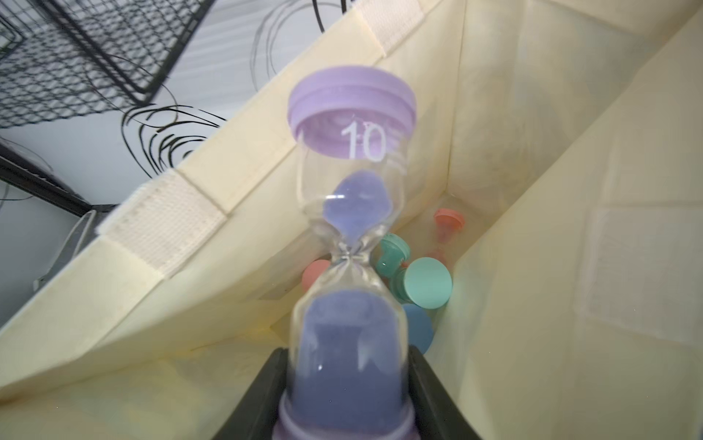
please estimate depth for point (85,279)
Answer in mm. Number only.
99
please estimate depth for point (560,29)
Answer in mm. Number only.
124
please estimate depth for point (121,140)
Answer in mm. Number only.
456
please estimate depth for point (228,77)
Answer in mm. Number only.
331
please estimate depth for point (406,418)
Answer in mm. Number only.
67
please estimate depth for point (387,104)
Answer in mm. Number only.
70
